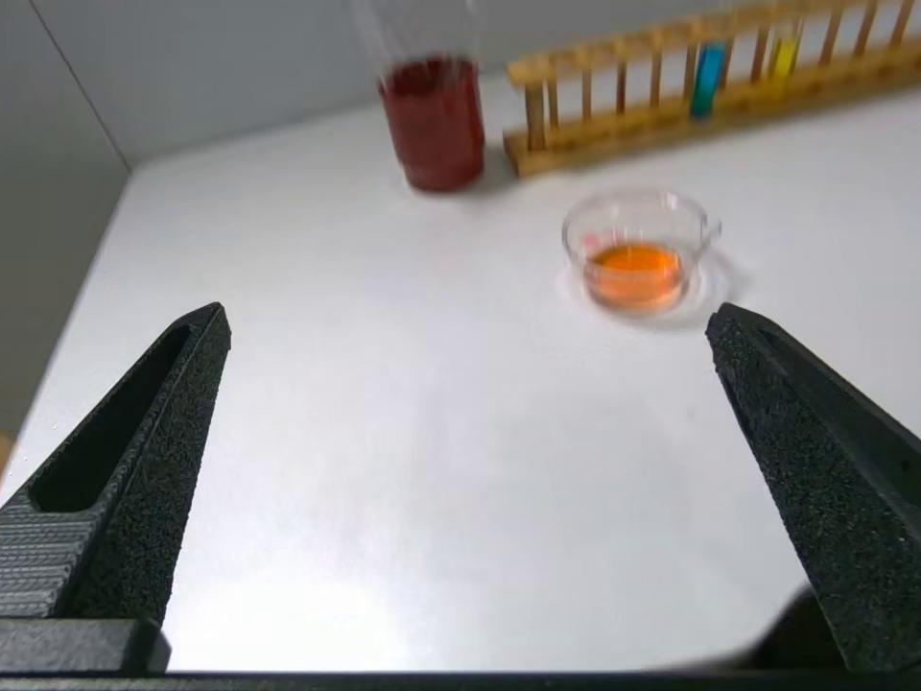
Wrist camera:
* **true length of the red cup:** 110 millimetres
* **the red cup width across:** 72 millimetres
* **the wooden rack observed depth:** 497 millimetres
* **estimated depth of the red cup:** 482 millimetres
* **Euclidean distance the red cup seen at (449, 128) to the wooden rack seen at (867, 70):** 345 millimetres
